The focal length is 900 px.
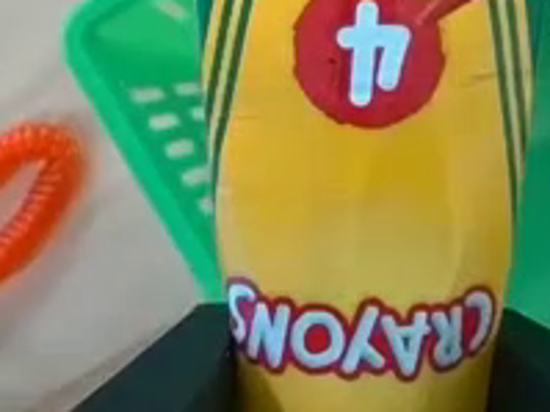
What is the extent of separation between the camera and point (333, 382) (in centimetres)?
8.6

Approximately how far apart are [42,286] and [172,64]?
0.269 ft

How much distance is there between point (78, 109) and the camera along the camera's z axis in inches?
9.74

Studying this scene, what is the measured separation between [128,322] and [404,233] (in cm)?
17.9

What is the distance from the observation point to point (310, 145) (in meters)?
0.08

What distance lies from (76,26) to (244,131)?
111 mm

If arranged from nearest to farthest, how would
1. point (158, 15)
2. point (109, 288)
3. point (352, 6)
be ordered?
point (352, 6), point (158, 15), point (109, 288)

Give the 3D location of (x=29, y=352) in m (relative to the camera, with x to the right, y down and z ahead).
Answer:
(-0.071, 0.042, 0.258)

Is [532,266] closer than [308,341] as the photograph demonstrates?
No

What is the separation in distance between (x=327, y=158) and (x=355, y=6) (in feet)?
0.04

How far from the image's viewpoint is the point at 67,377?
0.26 metres

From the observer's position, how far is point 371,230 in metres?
0.08

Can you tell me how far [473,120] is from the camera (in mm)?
82

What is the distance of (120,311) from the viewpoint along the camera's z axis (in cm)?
25.2

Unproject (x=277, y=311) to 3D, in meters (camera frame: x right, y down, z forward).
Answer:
(0.000, 0.010, 0.087)

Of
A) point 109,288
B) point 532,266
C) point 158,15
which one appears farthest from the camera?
point 109,288

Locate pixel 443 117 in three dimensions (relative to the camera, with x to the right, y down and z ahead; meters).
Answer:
(0.015, -0.008, 0.081)

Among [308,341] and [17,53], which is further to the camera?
[17,53]

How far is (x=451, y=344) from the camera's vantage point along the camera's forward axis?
0.285ft

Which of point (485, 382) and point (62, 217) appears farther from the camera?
point (62, 217)

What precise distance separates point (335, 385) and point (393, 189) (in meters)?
0.02

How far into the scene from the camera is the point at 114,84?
188mm
